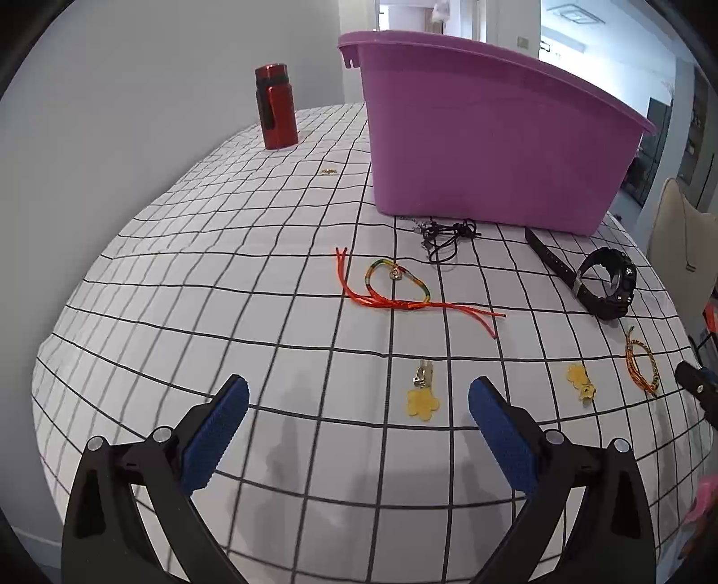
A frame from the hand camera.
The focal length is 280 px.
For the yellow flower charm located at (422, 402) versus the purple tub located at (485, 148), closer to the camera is the yellow flower charm.
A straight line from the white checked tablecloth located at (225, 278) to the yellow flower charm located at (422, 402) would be 19 centimetres long.
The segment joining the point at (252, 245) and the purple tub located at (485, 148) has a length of 24 centimetres.
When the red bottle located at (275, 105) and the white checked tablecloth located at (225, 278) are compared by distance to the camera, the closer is the white checked tablecloth.
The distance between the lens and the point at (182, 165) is 46 centimetres.
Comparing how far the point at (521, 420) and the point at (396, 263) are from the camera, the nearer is the point at (521, 420).
